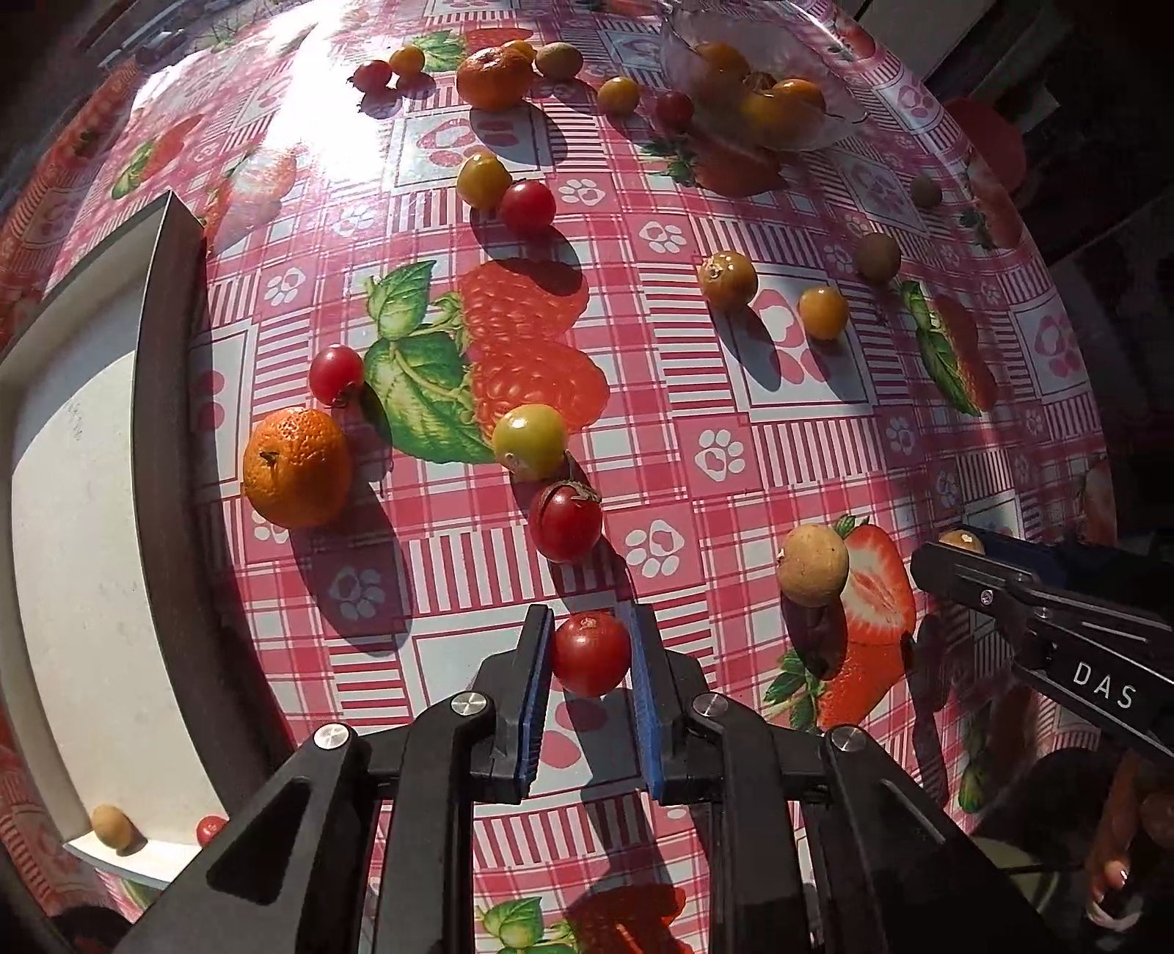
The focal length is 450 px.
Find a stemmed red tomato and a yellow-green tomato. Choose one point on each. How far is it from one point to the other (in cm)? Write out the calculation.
Stemmed red tomato: pixel (566, 519), depth ≈ 12.3 cm
Yellow-green tomato: pixel (529, 439), depth ≈ 12.5 cm
Difference across the image ≈ 2.5 cm
Depth difference = 12.5 − 12.3 = 0.2 cm
Straight-line distance = √(difference across the image² + depth difference²) = √(2.5² + 0.2²) = 2.5 cm
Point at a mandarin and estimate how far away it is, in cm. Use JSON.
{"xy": [296, 467], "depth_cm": 10.3}
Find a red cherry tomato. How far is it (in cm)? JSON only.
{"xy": [591, 652], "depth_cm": 10.1}
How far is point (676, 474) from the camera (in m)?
0.148
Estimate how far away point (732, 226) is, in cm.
16.9
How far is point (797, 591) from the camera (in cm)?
13.4
